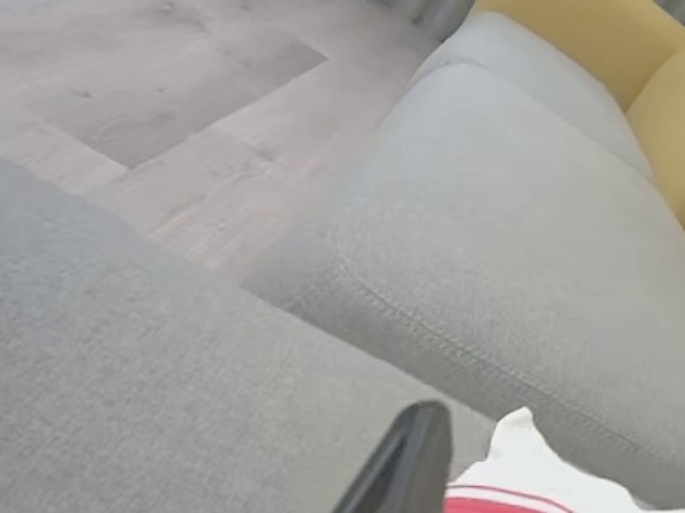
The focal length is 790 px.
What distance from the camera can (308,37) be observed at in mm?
2505

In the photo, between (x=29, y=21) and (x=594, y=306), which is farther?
(x=29, y=21)

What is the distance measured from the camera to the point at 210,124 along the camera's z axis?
5.264ft

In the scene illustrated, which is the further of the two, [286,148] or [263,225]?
[286,148]

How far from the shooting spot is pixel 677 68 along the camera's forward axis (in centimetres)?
236.5

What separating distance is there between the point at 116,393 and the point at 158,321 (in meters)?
0.062

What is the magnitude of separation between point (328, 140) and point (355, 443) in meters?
1.520

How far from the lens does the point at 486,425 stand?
0.441m

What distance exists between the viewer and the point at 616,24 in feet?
8.645

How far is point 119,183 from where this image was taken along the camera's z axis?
1255 millimetres

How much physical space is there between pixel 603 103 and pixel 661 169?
36.9cm

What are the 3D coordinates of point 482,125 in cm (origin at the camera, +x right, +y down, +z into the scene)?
(18.5, -17.8, 108.4)

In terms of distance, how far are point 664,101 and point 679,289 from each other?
5.020 feet

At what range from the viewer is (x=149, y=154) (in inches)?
54.37

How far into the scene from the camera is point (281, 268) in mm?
645

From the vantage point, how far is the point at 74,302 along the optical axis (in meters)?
0.365

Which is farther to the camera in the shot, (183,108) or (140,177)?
(183,108)

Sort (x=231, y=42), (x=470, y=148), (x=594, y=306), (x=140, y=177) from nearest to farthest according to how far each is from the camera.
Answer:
(x=594, y=306) < (x=470, y=148) < (x=140, y=177) < (x=231, y=42)

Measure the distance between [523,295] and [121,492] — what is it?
1.434 feet

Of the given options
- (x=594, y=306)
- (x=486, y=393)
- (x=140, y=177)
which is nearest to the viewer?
(x=486, y=393)

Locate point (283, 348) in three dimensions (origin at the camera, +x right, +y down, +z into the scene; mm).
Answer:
(-27, 46, 410)

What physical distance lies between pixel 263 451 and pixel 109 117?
46.05 inches

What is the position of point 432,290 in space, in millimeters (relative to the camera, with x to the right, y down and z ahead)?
(67, 25, 613)
